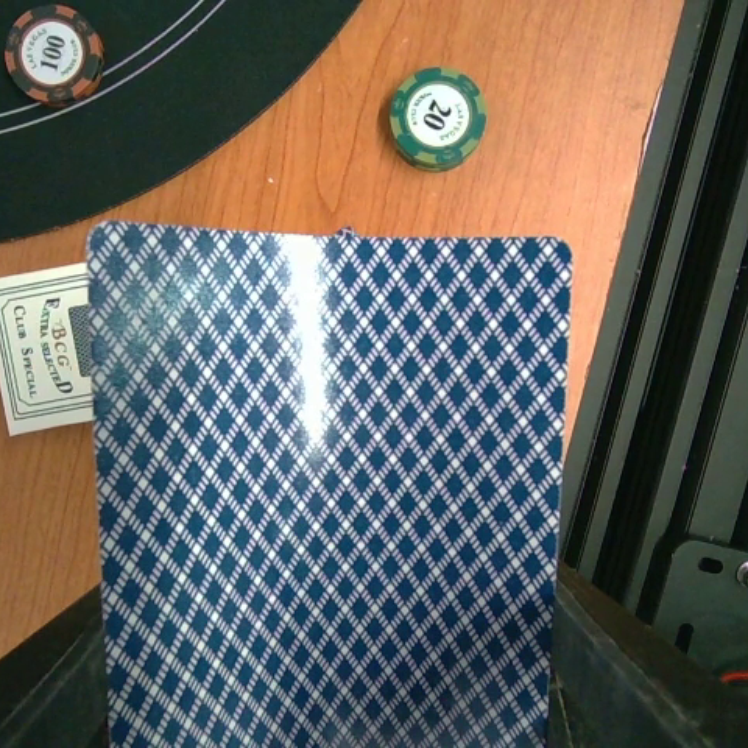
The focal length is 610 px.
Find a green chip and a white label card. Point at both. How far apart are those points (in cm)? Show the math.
Green chip: at (438, 108), depth ~ 25.1 cm
White label card: at (38, 310), depth ~ 24.7 cm
Difference in the image plane ~ 18.4 cm
Depth difference = 25.1 - 24.7 = 0.4 cm
Straight-line distance = sqrt(difference in the image plane**2 + depth difference**2) = sqrt(18.4**2 + 0.4**2) = 18.4 cm
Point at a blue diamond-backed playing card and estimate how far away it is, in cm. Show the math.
Location: (328, 412)
Edges: (99, 484), (560, 487)
Span in the image = sqrt((560 - 99)**2 + (487 - 484)**2) = 461 px
Real span ~ 5.6 cm
Depth = focal length * real span / span in the image = 610 * 5.6 / 461 = 7.4 cm
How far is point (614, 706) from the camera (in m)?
0.065
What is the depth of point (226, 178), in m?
0.263
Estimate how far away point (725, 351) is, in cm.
26.7
